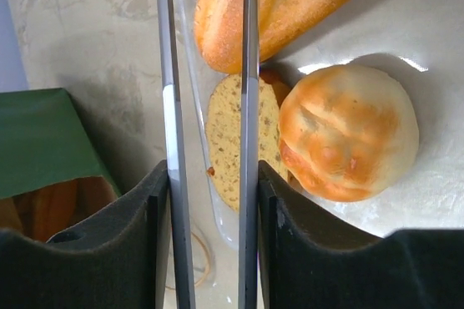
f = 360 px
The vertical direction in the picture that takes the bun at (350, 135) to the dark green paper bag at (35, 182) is down.
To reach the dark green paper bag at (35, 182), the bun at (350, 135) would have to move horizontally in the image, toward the left.
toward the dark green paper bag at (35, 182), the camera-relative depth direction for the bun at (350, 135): farther
